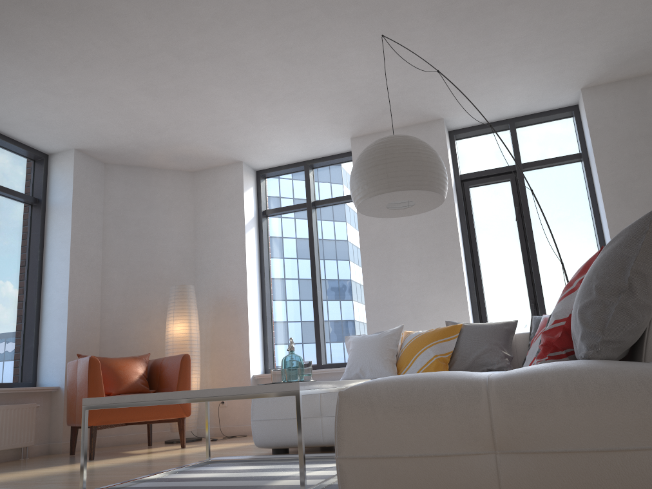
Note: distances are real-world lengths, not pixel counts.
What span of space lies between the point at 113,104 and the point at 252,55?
1463 millimetres

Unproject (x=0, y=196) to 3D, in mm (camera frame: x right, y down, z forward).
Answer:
(-3155, -469, 5538)

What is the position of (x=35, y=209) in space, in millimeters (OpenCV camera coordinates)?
(-2979, -364, 5858)

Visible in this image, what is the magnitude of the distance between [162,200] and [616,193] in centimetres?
468

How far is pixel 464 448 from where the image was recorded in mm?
1407

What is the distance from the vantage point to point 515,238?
5.81 meters

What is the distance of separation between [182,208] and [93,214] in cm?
99

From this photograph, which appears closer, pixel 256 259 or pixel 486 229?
pixel 486 229

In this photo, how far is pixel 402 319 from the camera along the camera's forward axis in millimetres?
5555

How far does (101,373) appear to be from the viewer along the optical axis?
14.9ft

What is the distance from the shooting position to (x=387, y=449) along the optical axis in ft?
4.80

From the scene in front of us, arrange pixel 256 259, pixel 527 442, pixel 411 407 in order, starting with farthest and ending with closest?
pixel 256 259 > pixel 411 407 > pixel 527 442

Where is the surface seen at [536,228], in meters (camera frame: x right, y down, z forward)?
(2.12, -0.16, 5.76)

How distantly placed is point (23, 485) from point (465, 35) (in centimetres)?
428

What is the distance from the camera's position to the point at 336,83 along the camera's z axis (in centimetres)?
502

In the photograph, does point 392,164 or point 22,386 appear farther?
point 22,386

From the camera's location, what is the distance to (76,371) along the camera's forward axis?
15.8 feet

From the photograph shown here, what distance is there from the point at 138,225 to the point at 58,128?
133 cm

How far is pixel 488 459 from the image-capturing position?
4.57 feet

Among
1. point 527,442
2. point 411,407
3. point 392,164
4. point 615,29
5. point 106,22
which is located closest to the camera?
point 527,442

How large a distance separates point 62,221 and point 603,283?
17.6ft

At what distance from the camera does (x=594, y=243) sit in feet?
18.2

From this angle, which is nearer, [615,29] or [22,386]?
[615,29]
